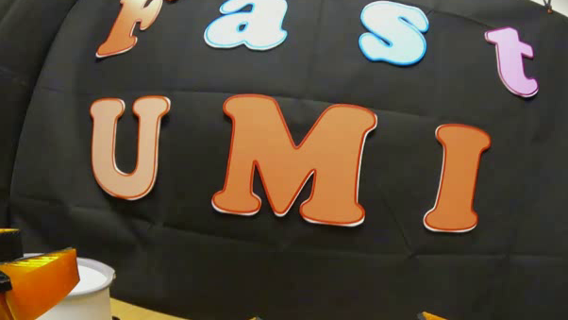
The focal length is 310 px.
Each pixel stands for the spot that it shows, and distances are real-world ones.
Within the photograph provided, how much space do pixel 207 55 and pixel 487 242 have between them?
3.194ft

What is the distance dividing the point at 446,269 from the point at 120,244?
90.9 cm

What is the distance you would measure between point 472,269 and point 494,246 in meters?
0.10

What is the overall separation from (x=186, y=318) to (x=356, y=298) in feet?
1.60

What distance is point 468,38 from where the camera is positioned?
2.386 ft

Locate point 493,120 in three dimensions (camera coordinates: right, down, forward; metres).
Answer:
(0.581, -0.141, 0.695)

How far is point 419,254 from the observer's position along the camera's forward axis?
2.223 feet

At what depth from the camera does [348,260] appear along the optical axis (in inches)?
27.37

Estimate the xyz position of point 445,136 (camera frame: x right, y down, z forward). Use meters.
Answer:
(0.415, -0.077, 0.702)

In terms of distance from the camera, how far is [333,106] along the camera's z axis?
72.9cm

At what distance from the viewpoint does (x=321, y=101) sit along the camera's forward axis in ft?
2.43

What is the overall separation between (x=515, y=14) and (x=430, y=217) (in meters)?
0.90

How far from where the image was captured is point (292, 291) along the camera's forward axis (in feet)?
2.30

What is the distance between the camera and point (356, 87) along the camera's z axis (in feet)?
2.42

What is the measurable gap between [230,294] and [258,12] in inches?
34.99

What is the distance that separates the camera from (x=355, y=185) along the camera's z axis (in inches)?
27.76

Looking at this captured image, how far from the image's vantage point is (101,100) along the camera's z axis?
78.1 cm

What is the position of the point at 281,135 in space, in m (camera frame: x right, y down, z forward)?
(-0.007, -0.068, 0.734)
